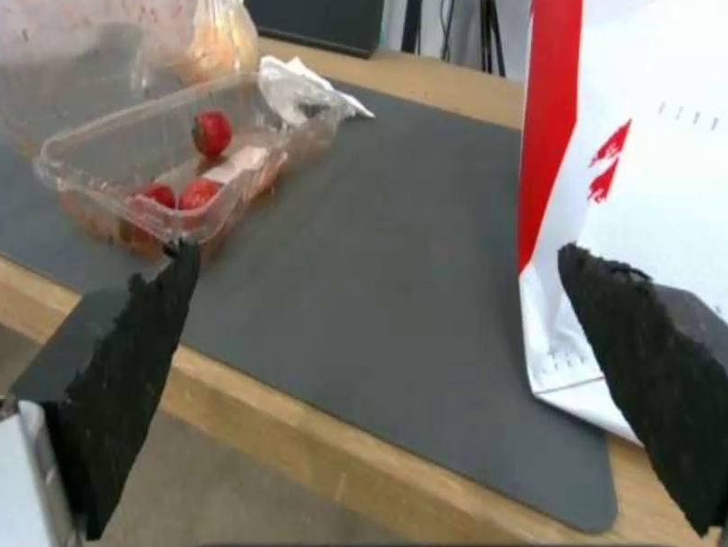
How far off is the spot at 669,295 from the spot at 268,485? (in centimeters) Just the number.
113.3

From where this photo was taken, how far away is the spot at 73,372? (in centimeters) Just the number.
7.1

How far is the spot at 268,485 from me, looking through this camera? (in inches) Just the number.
43.7

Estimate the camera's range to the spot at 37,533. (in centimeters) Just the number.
5.4

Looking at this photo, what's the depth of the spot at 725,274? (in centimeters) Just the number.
15.0

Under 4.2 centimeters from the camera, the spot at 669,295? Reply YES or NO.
NO

